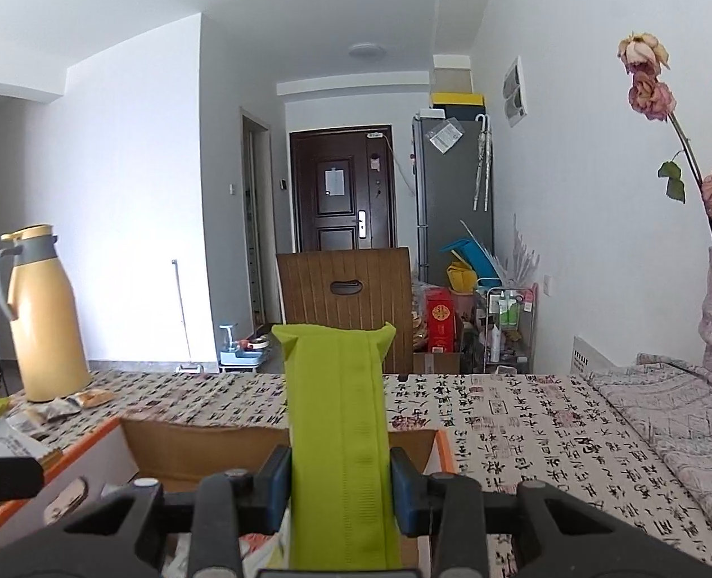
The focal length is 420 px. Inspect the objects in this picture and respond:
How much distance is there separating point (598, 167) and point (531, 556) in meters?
1.434

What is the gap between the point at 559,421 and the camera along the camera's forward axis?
472mm

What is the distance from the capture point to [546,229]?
1.771 metres

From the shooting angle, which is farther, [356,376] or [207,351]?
[207,351]

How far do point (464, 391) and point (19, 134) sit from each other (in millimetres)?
4159

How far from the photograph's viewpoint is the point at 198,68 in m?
2.526

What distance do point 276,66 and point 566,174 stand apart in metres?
3.378

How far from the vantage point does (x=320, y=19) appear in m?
2.890

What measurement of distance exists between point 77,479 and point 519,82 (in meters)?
2.340

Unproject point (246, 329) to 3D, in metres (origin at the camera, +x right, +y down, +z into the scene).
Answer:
(-0.917, 0.325, 3.430)

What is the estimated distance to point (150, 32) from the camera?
2498 mm

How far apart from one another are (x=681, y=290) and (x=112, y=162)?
332.7 centimetres

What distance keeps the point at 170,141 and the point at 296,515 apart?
303.0 cm

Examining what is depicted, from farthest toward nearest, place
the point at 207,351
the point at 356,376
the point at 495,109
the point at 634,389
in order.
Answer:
the point at 207,351 → the point at 495,109 → the point at 634,389 → the point at 356,376

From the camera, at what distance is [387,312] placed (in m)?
1.220

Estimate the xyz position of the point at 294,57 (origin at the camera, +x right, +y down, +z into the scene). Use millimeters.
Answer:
(-564, -2315, 3660)

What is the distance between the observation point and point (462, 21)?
262.9 cm

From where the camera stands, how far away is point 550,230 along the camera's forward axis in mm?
1716

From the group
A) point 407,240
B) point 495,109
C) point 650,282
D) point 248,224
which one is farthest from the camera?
point 407,240

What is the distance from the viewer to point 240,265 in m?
3.386

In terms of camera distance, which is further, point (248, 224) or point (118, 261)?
point (248, 224)

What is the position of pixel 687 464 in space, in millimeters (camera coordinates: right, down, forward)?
(356, 165, 310)

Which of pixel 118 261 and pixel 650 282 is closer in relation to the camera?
pixel 650 282
